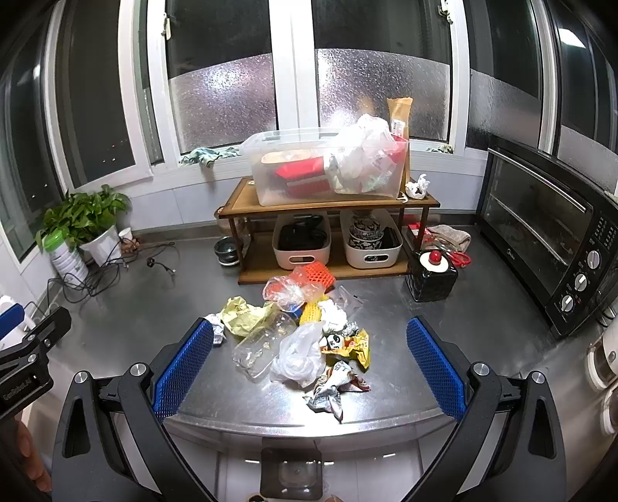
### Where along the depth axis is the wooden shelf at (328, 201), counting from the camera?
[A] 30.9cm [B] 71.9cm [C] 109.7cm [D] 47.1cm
[D] 47.1cm

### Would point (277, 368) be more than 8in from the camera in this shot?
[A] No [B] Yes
[B] Yes

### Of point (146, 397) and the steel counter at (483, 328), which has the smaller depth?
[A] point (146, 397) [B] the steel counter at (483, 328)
[A] point (146, 397)

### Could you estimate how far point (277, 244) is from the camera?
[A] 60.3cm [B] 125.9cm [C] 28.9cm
[A] 60.3cm

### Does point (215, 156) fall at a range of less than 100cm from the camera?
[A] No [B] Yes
[B] Yes

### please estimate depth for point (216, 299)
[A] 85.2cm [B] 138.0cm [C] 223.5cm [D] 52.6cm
[D] 52.6cm

